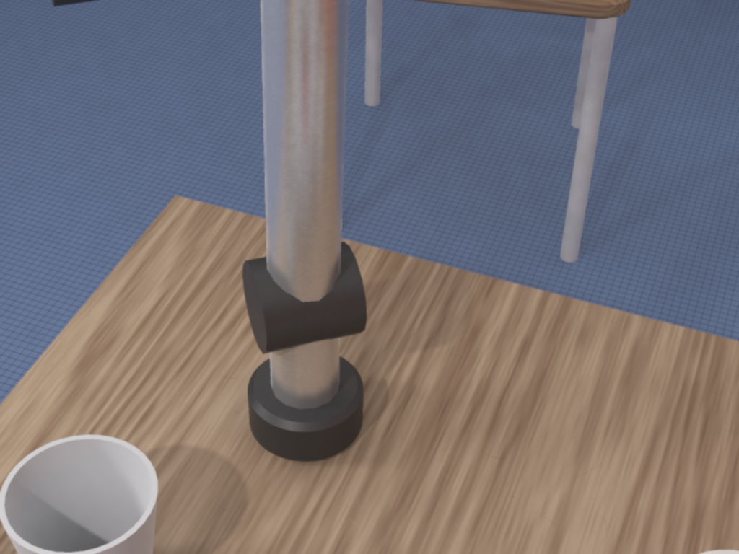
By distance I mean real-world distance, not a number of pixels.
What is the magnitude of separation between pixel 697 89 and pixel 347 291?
5.977 ft

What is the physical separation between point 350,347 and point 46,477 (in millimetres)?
249

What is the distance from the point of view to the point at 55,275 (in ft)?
6.405

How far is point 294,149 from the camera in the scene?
0.640 meters

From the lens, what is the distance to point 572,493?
0.774 meters

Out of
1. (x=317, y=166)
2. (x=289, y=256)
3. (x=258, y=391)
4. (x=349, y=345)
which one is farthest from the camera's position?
(x=349, y=345)

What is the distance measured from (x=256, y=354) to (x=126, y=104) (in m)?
1.546

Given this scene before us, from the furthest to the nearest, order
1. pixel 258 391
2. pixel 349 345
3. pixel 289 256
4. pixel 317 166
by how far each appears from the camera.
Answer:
1. pixel 349 345
2. pixel 258 391
3. pixel 289 256
4. pixel 317 166

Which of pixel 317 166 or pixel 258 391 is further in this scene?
pixel 258 391

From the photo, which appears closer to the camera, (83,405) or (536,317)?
(83,405)

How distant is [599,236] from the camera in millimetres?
2050

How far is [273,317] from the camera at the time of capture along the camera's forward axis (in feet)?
2.333

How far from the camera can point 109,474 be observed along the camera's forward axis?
699 mm

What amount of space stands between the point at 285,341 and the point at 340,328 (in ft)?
0.109

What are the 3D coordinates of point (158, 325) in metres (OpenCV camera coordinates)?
(-0.147, 0.034, 0.879)

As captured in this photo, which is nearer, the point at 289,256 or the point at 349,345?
the point at 289,256

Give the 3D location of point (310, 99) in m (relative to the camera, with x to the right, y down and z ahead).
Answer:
(-0.029, -0.087, 0.618)

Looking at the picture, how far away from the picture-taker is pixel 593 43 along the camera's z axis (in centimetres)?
175.4

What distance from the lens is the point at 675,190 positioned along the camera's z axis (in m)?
2.147

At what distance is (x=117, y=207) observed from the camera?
2.084m

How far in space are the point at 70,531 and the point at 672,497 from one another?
14.13 inches

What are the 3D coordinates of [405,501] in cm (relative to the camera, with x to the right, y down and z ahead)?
(2.2, 13.6, 76.6)

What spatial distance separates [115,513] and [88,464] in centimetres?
3.7
